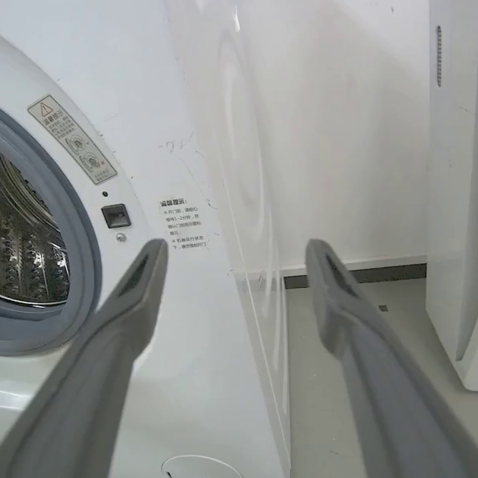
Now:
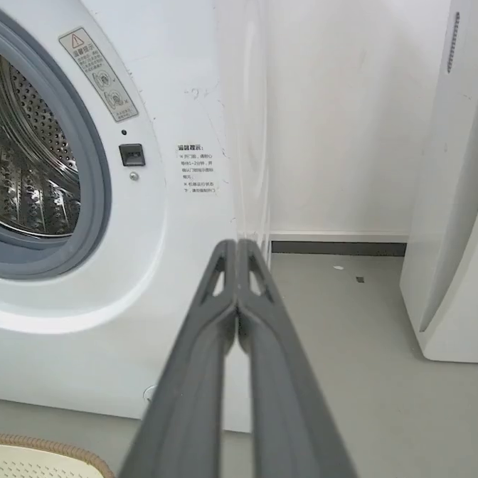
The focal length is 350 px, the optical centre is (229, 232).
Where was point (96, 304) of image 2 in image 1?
hidden
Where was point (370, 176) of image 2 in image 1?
[376, 199]
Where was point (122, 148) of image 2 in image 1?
[105, 210]
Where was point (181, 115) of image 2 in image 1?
[159, 170]
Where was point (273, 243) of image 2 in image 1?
[286, 279]
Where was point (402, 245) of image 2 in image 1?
[422, 265]
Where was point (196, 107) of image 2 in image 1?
[174, 160]
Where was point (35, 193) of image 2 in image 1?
[37, 258]
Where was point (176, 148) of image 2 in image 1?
[159, 204]
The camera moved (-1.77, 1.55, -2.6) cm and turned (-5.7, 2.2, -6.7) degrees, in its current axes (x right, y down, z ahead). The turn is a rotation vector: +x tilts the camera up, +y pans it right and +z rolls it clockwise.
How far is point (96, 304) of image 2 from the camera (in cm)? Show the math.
Same point in image 1: hidden, so can't triangulate
Depth ≈ 46.7 cm
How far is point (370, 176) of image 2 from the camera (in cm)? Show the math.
Same point in image 1: (376, 199)
Lens distortion: small
Corrected for the turn = (376, 199) rotated by (5.7, -2.2, 6.7) degrees = (367, 181)
Parallax in y = 181 - 176 = 5 px, too small to triangulate
Depth ≈ 81.1 cm
